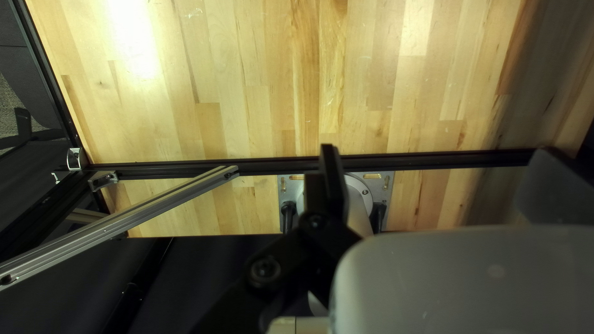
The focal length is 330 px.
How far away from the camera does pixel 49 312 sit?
26.68 inches

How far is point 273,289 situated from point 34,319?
32.41 inches

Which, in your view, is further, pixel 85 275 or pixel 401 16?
pixel 85 275

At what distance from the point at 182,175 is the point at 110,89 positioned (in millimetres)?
156

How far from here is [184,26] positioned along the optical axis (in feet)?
1.371

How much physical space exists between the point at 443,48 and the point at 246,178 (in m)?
0.341

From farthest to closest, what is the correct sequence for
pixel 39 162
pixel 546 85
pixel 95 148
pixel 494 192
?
pixel 39 162 > pixel 494 192 > pixel 95 148 > pixel 546 85

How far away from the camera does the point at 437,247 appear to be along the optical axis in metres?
0.073

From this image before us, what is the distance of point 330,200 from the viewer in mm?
108

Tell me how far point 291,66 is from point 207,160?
198mm

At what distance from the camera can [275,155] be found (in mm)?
512

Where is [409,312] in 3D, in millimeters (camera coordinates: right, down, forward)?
(22, 28, 62)

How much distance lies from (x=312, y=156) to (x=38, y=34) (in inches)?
15.77

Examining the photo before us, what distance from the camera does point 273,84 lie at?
45.6 centimetres

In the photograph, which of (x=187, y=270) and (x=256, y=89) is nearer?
(x=256, y=89)

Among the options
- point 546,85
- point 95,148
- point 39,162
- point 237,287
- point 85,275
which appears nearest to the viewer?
point 237,287

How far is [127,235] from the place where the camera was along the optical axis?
59.8cm

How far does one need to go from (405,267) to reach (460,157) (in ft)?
1.611

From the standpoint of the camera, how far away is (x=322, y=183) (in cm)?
12.8

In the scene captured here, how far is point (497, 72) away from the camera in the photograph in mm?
446

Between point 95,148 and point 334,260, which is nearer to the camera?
point 334,260

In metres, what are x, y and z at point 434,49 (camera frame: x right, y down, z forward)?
(0.184, -0.152, 0.431)

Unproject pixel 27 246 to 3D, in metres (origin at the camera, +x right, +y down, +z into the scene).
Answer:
(-0.311, 0.094, 0.381)
